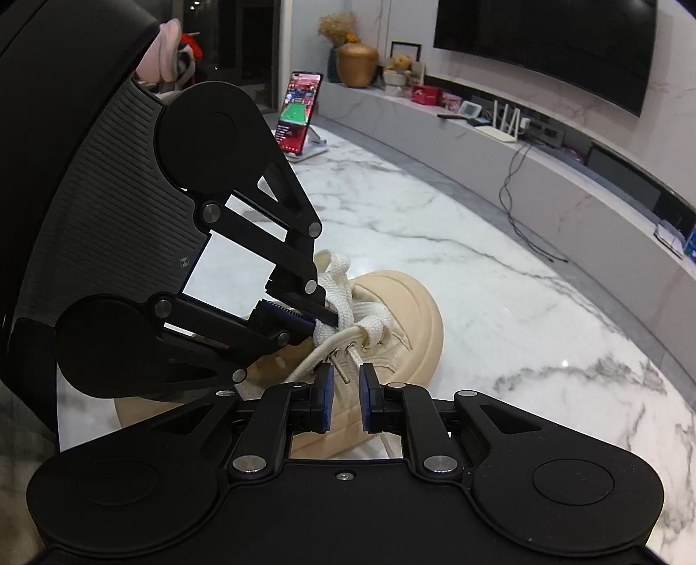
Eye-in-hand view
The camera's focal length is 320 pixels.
> What is the depth value of the spot at (434, 447)? In metres, please. No need to be exact.
Looks like 0.06 metres.
> Give me the depth of the spot at (283, 395). In metres, please. No need to be exact.
Roughly 0.10 metres from the viewpoint.
> How far away from the viewer does the spot at (413, 86) sit? In metres, please. No need to be exact.
That's 1.72 metres.
